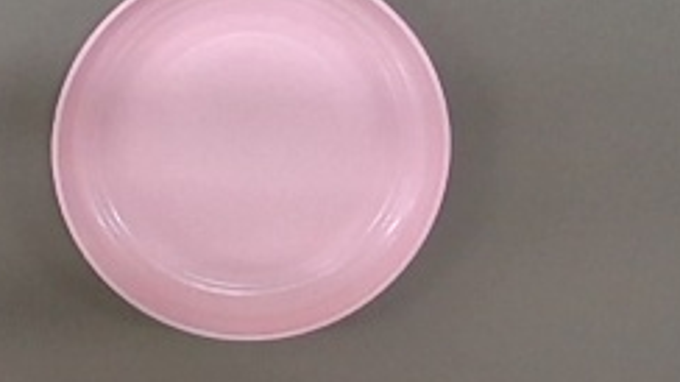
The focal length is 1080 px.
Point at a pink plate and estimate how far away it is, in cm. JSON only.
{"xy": [249, 118], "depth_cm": 55.3}
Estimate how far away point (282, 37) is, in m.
0.539
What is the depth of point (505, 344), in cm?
59.9
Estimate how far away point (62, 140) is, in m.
0.536
